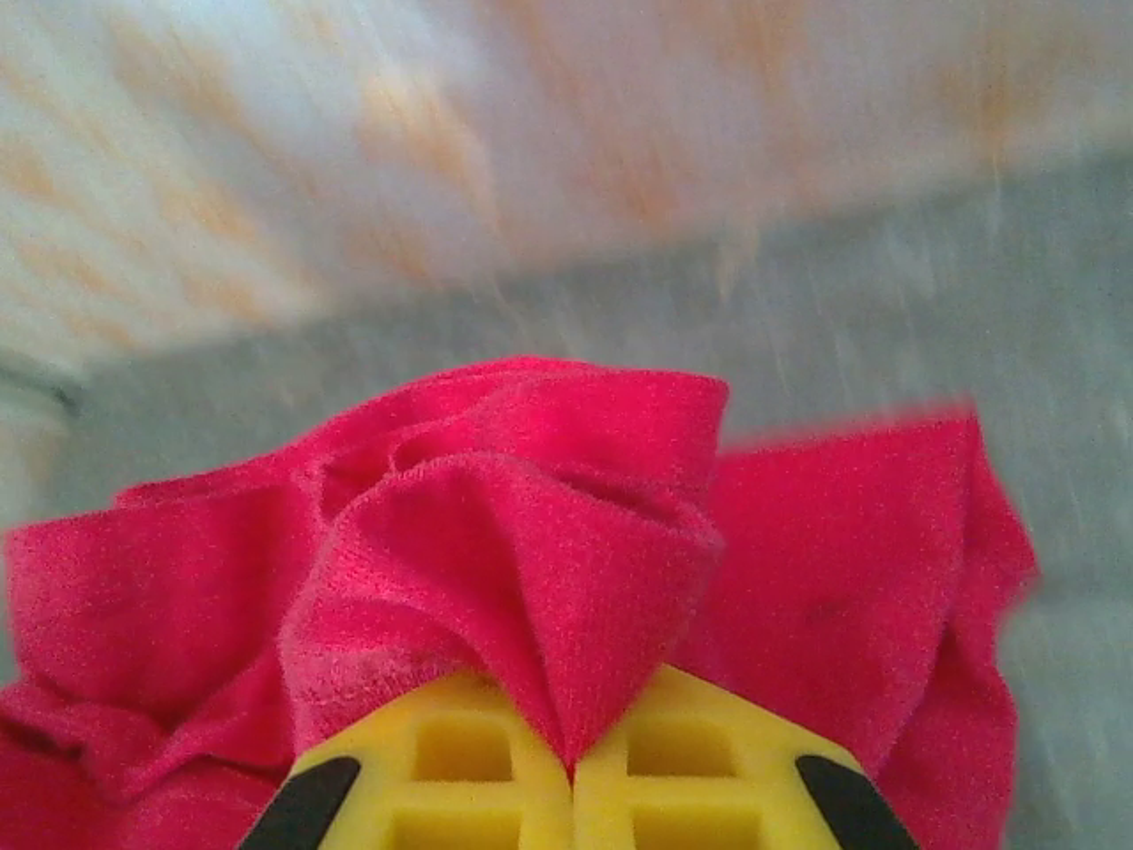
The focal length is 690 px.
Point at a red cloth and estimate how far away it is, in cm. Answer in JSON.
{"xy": [524, 521], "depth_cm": 7.6}
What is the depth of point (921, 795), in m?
0.181
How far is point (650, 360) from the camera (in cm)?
30.7
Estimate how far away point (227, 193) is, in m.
0.344
